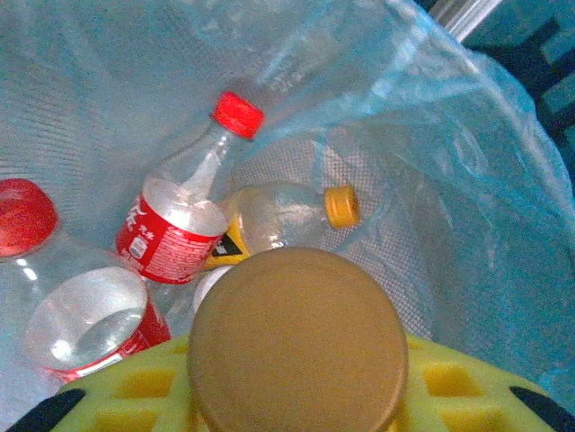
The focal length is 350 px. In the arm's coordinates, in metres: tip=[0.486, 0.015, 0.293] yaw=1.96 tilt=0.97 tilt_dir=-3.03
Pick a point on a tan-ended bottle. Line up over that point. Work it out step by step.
Tan-ended bottle: at (296, 315)
Going straight down, the gripper lands at: (294, 350)
Offset right in the picture ~ -0.014 m
Offset up in the picture ~ 0.001 m
Picture right, in the arm's axes = (cos(yaw), sin(yaw)) = (cos(1.96), sin(1.96)) = (-0.379, 0.925)
Picture up, in the arm's axes = (-sin(yaw), cos(yaw)) = (-0.925, -0.379)
Move = offset right * picture right + offset up * picture up = -0.014 * (-0.379, 0.925) + 0.001 * (-0.925, -0.379) = (0.004, -0.013) m
Goal = tip + move = (0.486, 0.015) + (0.004, -0.013) = (0.490, 0.002) m
Distance to move = sqrt(0.004**2 + (-0.013)**2) = 0.014 m
Already lined up (within 0.02 m)? 0.014 < 0.02, so yes
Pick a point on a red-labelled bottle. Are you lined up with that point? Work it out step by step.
Red-labelled bottle: at (175, 225)
Going straight down, the gripper lands at: (294, 350)
Offset right in the picture ~ -0.031 m
Offset up in the picture ~ 0.084 m
Picture right, in the arm's axes = (cos(yaw), sin(yaw)) = (cos(1.96), sin(1.96)) = (-0.379, 0.925)
Picture up, in the arm's axes = (-sin(yaw), cos(yaw)) = (-0.925, -0.379)
Move = offset right * picture right + offset up * picture up = -0.031 * (-0.379, 0.925) + 0.084 * (-0.925, -0.379) = (-0.066, -0.061) m
Goal = tip + move = (0.486, 0.015) + (-0.066, -0.061) = (0.420, -0.046) m
Distance to move = sqrt((-0.066)**2 + (-0.061)**2) = 0.090 m
Lined up (within 0.02 m)? 0.090 >= 0.02, so no
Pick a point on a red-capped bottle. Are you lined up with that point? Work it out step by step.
Red-capped bottle: at (81, 324)
Going straight down, the gripper lands at: (294, 350)
Offset right in the picture ~ -0.066 m
Offset up in the picture ~ 0.017 m
Picture right, in the arm's axes = (cos(yaw), sin(yaw)) = (cos(1.96), sin(1.96)) = (-0.379, 0.925)
Picture up, in the arm's axes = (-sin(yaw), cos(yaw)) = (-0.925, -0.379)
Move = offset right * picture right + offset up * picture up = -0.066 * (-0.379, 0.925) + 0.017 * (-0.925, -0.379) = (0.009, -0.067) m
Goal = tip + move = (0.486, 0.015) + (0.009, -0.067) = (0.495, -0.052) m
Distance to move = sqrt(0.009**2 + (-0.067)**2) = 0.068 m
Lined up (within 0.02 m)? 0.068 >= 0.02, so no
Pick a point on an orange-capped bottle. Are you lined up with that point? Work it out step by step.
Orange-capped bottle: at (287, 216)
Going straight down, the gripper lands at: (294, 350)
Offset right in the picture ~ 0.049 m
Offset up in the picture ~ 0.111 m
Picture right, in the arm's axes = (cos(yaw), sin(yaw)) = (cos(1.96), sin(1.96)) = (-0.379, 0.925)
Picture up, in the arm's axes = (-sin(yaw), cos(yaw)) = (-0.925, -0.379)
Move = offset right * picture right + offset up * picture up = 0.049 * (-0.379, 0.925) + 0.111 * (-0.925, -0.379) = (-0.121, 0.003) m
Goal = tip + move = (0.486, 0.015) + (-0.121, 0.003) = (0.365, 0.018) m
Distance to move = sqrt((-0.121)**2 + 0.003**2) = 0.121 m
Lined up (within 0.02 m)? 0.121 >= 0.02, so no
